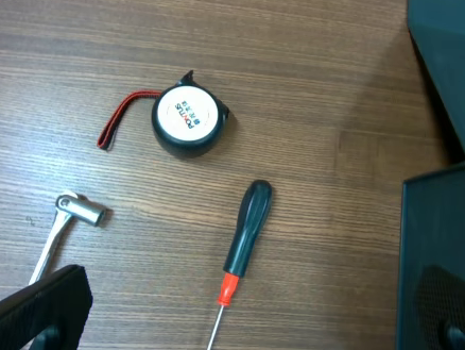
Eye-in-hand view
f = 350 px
Is the round black tape measure @ (x=189, y=114) more than 12 cm wide, edge to edge?
Answer: No.
What distance is the round black tape measure @ (x=189, y=114) from the camera at (cm)? Tell me briefly.
Answer: The round black tape measure @ (x=189, y=114) appears at a camera distance of 25.6 cm.
